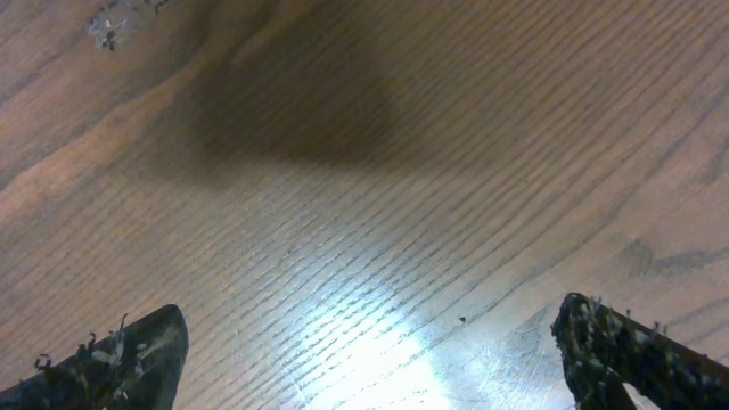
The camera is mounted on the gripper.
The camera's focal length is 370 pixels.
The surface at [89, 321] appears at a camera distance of 17.3 cm.
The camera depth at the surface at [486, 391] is 18.7 cm.
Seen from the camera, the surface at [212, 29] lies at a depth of 16.2 cm.
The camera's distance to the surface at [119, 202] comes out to 16.8 cm.
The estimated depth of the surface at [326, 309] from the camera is 17.8 cm.
